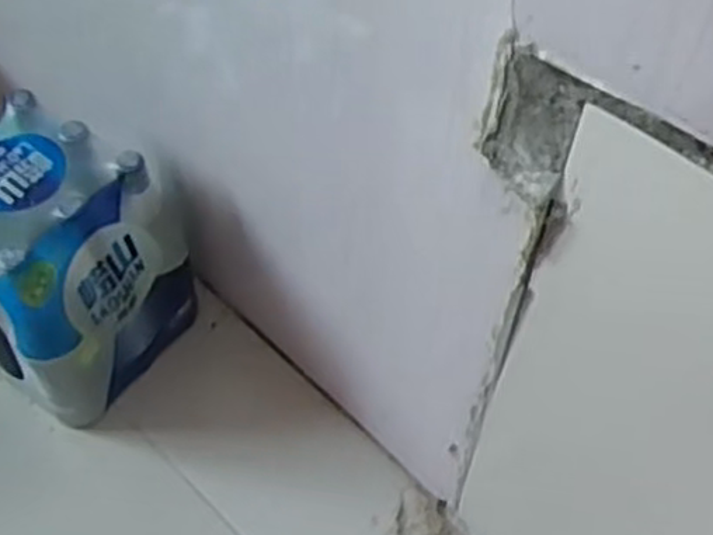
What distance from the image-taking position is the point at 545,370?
952 mm

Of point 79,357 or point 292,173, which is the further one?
point 292,173

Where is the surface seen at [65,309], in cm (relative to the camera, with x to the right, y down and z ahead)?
(-27.1, 3.9, 85.8)

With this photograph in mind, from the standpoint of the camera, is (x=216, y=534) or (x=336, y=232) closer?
(x=216, y=534)

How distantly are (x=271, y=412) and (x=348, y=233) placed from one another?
0.216m

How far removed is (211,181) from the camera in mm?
1029

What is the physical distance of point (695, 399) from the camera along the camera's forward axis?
948mm

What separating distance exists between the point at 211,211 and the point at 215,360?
0.166 m

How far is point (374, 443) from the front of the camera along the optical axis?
3.233 feet

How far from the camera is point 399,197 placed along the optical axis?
41.70 inches

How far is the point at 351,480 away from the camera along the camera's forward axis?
3.172ft

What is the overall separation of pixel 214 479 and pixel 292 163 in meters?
0.354

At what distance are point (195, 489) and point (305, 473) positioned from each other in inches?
4.67

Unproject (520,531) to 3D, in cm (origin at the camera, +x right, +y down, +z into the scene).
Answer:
(16.4, 26.6, 94.5)

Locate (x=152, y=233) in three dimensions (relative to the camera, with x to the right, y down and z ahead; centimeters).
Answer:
(-19.8, -3.3, 89.7)

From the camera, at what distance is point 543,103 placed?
483 millimetres

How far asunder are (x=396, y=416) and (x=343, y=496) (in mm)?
99

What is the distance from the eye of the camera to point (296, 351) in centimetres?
103.9

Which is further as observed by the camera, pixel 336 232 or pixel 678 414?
pixel 336 232

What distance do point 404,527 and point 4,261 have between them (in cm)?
46.7

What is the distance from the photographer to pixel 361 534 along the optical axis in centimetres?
93.4
